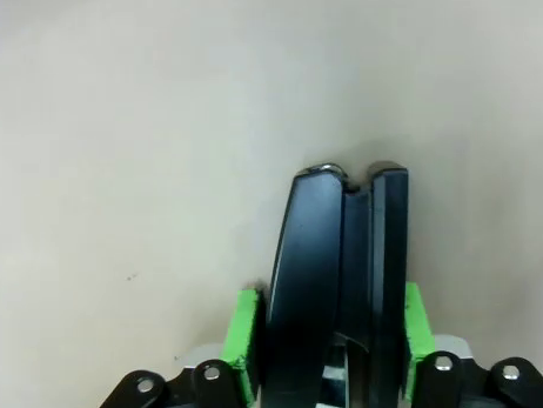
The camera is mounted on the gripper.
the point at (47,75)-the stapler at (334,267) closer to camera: the stapler at (334,267)
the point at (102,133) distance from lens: 15.3 cm
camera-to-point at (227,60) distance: 14.3 cm
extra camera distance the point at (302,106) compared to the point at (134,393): 4.7 cm
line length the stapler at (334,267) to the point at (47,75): 13.3 cm
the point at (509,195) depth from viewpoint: 13.8 cm
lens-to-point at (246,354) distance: 11.4 cm
